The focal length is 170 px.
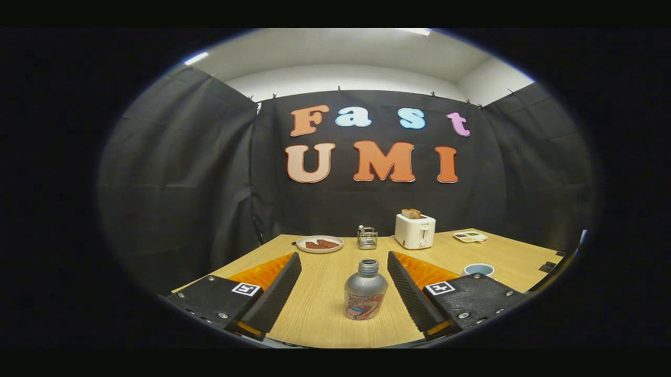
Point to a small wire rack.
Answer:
(367, 237)

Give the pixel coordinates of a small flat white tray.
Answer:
(471, 237)

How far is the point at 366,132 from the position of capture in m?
0.861

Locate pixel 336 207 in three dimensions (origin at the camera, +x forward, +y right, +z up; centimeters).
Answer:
(88.9, -1.2, -6.9)

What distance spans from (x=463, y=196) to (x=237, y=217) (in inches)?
52.22

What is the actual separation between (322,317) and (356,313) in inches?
2.87

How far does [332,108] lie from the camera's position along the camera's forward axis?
87.1cm

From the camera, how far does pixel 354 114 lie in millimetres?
861

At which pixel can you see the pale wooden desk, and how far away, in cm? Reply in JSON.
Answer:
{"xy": [314, 314], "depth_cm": 26.1}

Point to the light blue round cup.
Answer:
(478, 268)

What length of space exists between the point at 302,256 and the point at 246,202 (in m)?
0.569

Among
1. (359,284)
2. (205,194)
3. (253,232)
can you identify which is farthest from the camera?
(253,232)

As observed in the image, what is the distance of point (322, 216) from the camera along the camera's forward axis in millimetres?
899

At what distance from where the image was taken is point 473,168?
32.12 inches

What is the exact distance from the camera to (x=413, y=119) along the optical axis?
83.7cm

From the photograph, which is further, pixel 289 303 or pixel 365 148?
pixel 365 148

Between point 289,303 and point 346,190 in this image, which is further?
point 346,190

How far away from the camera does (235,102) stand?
756 millimetres

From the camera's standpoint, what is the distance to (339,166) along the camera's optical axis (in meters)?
0.880

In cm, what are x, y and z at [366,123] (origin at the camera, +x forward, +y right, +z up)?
(85.9, 14.9, 45.2)

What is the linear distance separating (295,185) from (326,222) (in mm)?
283
